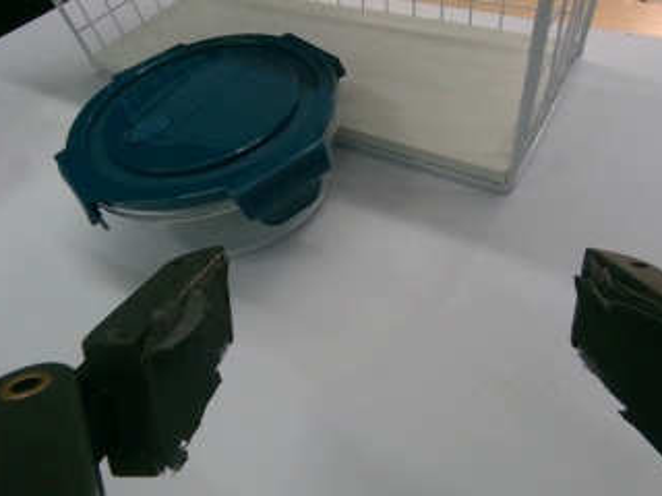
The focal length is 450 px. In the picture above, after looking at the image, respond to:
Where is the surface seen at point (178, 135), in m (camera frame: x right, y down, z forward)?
(-0.076, -0.057, 0.233)

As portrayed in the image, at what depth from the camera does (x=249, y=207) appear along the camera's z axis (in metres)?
0.206

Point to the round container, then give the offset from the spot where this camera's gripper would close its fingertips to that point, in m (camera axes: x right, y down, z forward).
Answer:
(201, 129), offset (-0.082, -0.067, 0.121)

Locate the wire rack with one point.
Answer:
(536, 94)

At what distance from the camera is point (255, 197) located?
20.6 cm

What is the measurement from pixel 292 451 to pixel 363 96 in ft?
0.770

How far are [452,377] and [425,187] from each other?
121 millimetres

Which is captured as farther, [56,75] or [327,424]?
[56,75]

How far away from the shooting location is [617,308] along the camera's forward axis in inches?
3.00

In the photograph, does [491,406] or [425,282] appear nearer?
[491,406]

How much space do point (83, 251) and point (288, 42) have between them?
18.2cm

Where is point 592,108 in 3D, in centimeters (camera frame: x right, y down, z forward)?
(17.7, -9.5, 29.0)

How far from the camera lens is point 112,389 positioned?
0.227 feet

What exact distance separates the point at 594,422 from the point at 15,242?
0.349 metres

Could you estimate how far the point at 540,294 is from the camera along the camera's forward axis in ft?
0.712

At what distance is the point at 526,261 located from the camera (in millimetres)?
230

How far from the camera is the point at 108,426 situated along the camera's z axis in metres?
0.070

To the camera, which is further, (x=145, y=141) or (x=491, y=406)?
(x=145, y=141)

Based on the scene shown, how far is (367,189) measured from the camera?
28.1cm
